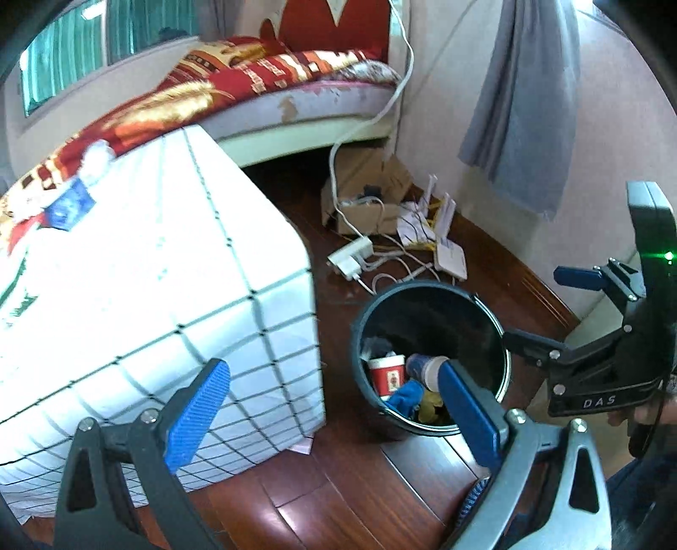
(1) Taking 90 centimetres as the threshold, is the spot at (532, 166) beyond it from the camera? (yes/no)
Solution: No.
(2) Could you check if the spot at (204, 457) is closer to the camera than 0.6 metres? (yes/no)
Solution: Yes.
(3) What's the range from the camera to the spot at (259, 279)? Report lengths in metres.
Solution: 0.140 metres.
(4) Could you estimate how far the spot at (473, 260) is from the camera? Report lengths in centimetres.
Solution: 77.7 centimetres.
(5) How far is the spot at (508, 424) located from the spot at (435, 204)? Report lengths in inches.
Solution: 37.2 inches.
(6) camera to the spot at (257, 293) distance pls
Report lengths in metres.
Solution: 0.141 metres.
